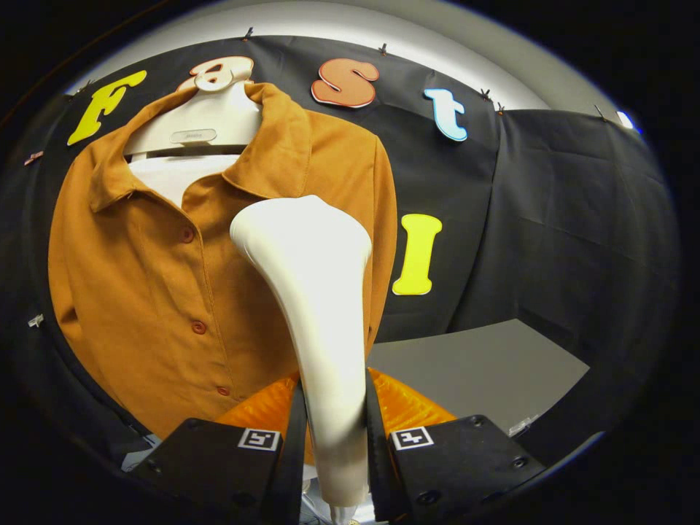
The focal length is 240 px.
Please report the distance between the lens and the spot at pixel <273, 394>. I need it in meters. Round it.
0.10
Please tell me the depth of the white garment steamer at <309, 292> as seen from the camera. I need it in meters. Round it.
0.11
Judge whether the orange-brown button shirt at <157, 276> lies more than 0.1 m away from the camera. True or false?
True
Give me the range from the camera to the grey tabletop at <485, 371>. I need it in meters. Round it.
0.34
